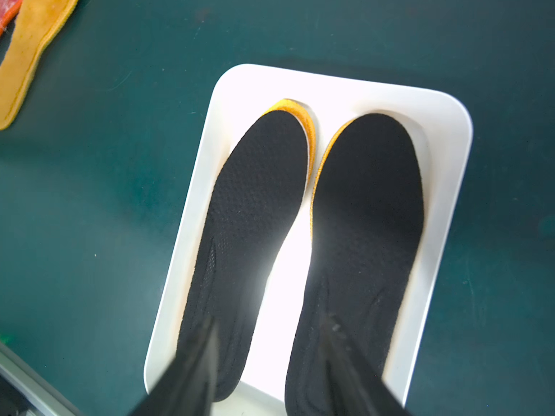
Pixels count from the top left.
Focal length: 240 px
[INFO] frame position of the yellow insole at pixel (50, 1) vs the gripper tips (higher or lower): Higher
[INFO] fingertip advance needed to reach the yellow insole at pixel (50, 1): 31.5 cm
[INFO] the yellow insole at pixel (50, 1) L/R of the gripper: Left
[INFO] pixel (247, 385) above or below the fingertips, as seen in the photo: Below
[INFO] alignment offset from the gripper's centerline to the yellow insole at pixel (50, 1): Left by 27.1 cm and up by 15.8 cm
